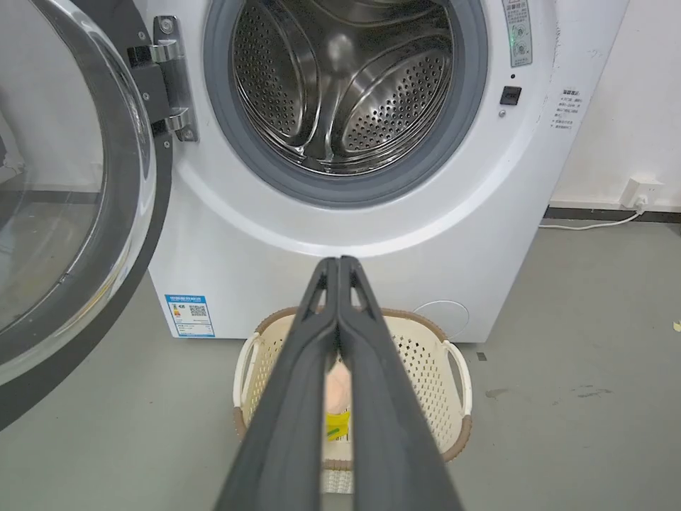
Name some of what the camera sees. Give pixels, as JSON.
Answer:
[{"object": "door", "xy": [16, 233]}]

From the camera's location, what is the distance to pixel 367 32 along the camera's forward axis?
649mm

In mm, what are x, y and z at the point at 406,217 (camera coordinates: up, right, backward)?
(57, 97, -520)

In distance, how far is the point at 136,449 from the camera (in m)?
0.530

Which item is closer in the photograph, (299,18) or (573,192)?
(299,18)

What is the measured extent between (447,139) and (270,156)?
24.1 centimetres

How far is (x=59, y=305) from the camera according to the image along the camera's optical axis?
31.3 centimetres

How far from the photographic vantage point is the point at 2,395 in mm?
296

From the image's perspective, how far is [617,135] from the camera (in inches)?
37.84

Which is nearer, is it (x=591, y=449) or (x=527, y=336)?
(x=591, y=449)

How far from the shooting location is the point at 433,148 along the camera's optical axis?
0.459 meters

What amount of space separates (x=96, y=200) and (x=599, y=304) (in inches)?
39.80

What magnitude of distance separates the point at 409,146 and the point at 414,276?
0.208m

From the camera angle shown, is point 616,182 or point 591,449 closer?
point 591,449

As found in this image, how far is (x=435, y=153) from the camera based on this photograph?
18.19 inches

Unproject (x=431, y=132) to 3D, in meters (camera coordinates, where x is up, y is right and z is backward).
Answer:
(0.168, 0.123, -0.464)

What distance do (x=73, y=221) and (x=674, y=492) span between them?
88.0cm

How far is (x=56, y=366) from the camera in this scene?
34.1cm
